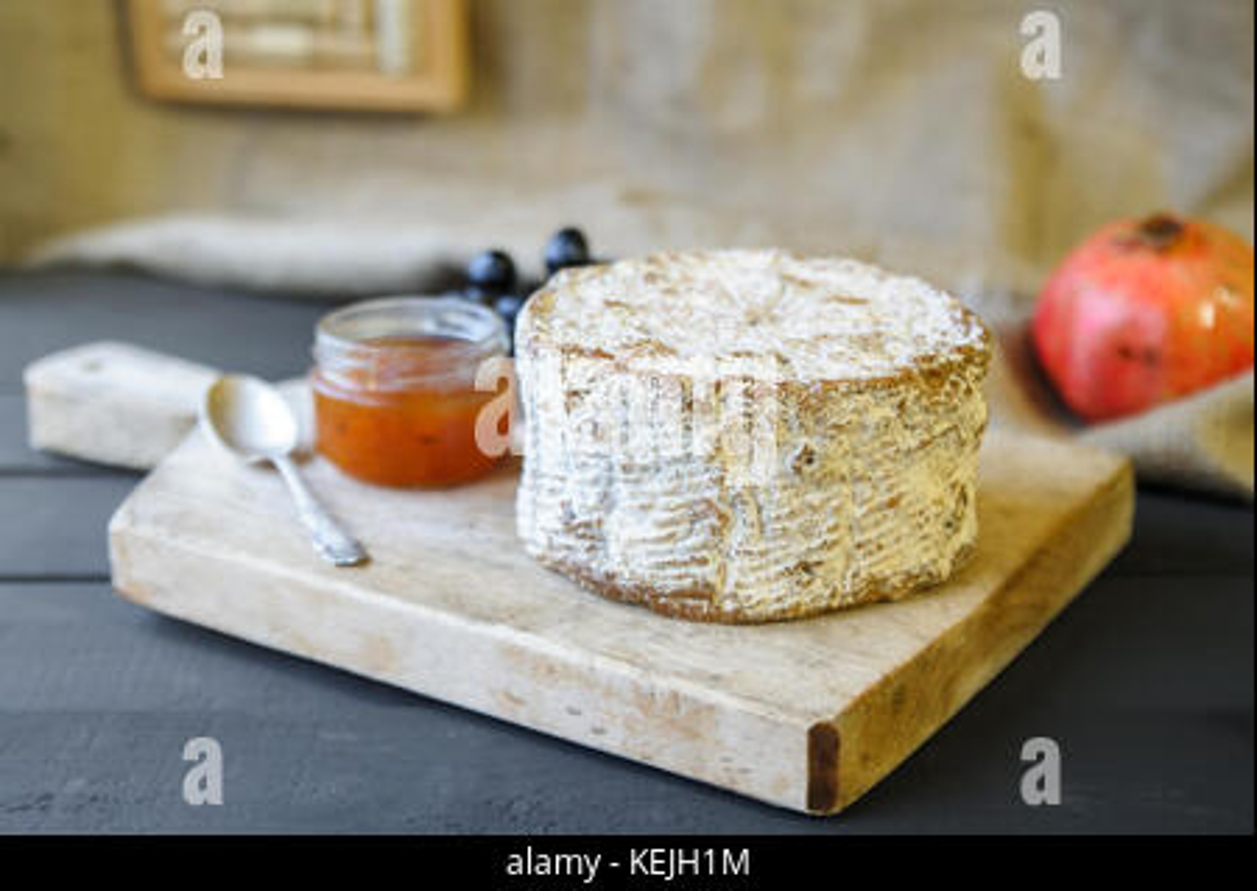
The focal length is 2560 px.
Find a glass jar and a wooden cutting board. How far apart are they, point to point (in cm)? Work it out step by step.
Glass jar: pixel (403, 389), depth ~ 84.5 cm
Wooden cutting board: pixel (621, 652), depth ~ 73.7 cm
Gap across the image ~ 10.6 cm
Depth gap = 84.5 - 73.7 = 10.8 cm
Total distance = sqrt(gap across the image**2 + depth gap**2) = sqrt(10.6**2 + 10.8**2) = 15.1 cm
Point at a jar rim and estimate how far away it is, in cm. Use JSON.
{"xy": [406, 319], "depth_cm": 88.6}
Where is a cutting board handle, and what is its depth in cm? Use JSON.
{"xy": [113, 403], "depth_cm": 91.4}
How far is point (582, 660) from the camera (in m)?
0.73
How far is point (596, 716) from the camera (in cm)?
73.4
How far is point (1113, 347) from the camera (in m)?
0.96
